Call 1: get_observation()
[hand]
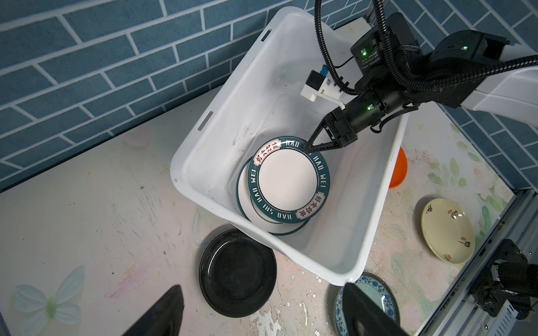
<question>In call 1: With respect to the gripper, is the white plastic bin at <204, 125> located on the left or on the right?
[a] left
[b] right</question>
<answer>a</answer>
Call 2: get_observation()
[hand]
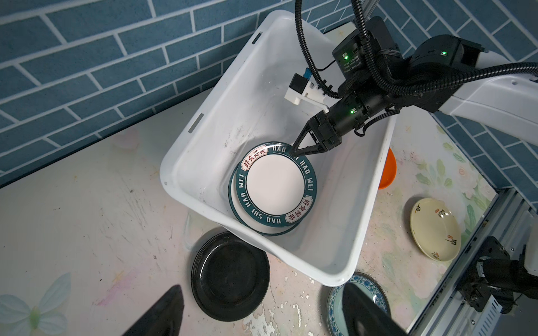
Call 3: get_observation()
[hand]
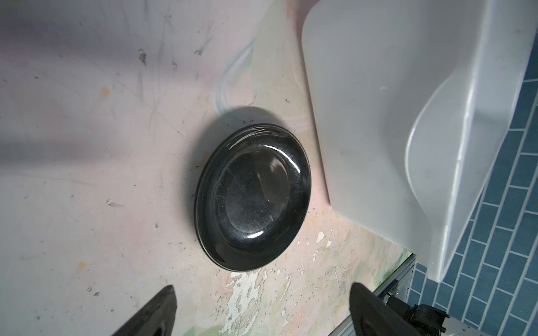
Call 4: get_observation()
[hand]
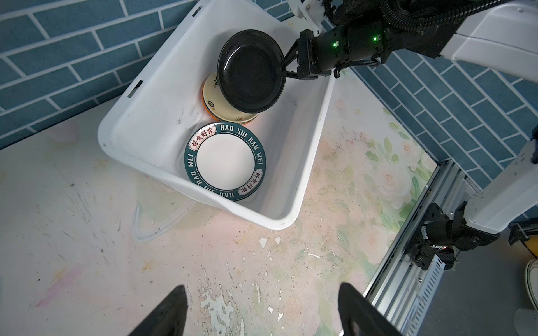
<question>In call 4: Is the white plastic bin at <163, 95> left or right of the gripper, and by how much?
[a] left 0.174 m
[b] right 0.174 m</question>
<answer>a</answer>
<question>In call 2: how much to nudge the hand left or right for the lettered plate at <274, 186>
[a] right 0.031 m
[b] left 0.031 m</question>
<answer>a</answer>
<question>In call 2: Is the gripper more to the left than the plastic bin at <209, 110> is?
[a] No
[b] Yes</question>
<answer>a</answer>
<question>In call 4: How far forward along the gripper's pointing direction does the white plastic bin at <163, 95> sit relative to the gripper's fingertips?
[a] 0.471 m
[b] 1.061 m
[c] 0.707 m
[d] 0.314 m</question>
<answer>d</answer>
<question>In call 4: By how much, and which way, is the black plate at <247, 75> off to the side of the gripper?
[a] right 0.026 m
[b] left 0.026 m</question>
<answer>b</answer>
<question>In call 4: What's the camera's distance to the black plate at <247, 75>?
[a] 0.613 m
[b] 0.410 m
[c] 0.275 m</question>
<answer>b</answer>
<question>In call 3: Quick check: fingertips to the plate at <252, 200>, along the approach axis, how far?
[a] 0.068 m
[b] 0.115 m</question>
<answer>b</answer>
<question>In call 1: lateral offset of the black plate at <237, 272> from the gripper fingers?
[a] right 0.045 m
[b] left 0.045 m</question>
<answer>b</answer>
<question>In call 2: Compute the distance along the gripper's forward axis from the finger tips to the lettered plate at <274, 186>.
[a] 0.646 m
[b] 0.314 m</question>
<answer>b</answer>
